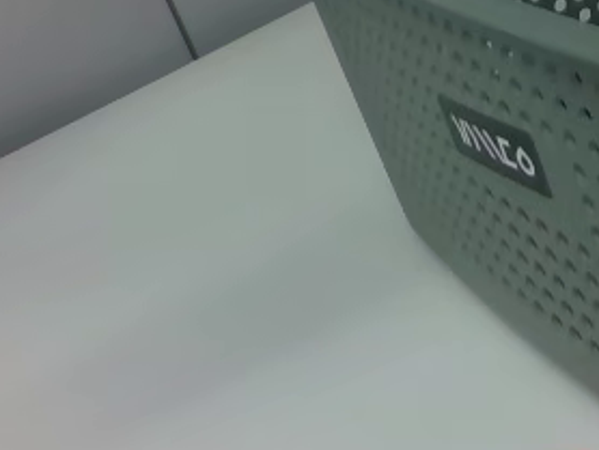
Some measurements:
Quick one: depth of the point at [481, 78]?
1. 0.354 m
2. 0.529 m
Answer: 1
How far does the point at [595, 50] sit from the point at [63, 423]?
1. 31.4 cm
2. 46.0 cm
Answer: 1
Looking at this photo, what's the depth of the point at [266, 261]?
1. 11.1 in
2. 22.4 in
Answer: 2
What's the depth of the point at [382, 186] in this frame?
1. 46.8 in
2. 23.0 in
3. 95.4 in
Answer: 2
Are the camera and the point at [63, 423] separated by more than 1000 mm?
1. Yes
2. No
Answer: 2
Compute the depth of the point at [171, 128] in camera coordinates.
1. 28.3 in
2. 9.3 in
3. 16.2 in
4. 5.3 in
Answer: 1
